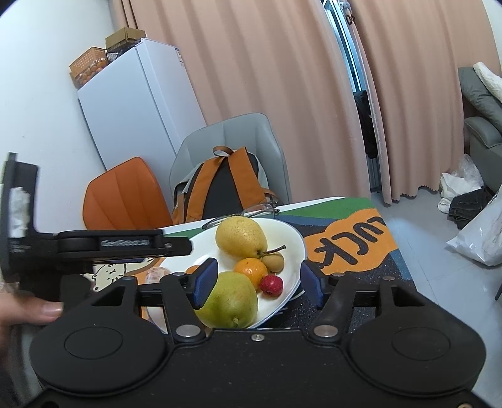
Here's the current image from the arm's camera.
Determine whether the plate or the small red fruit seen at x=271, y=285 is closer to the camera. The small red fruit.
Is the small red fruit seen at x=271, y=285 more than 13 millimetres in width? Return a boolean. True
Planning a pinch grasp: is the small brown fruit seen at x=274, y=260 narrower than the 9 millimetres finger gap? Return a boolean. False
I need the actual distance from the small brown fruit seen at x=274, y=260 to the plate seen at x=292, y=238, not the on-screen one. 36 millimetres.
